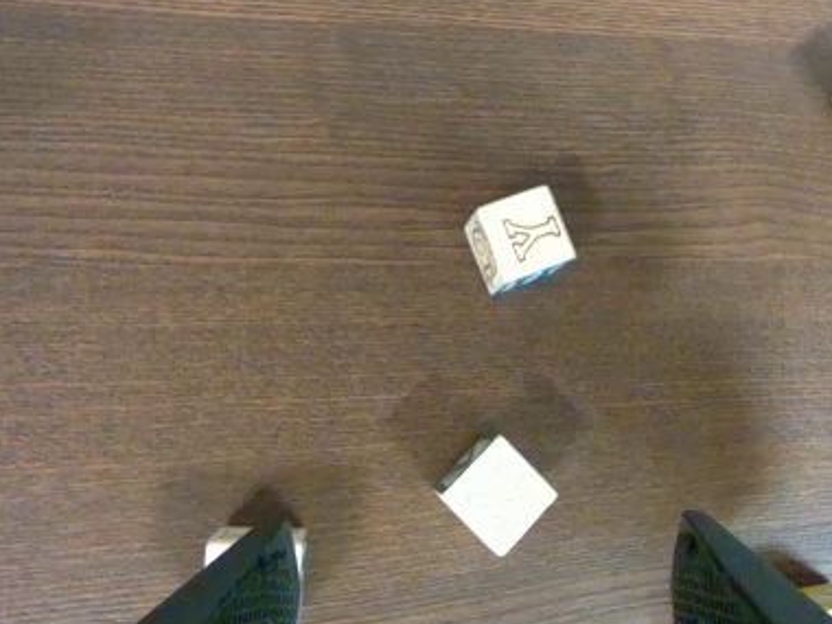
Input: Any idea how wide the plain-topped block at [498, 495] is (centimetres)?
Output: 3.4
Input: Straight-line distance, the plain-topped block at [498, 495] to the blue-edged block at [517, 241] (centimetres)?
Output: 9.2
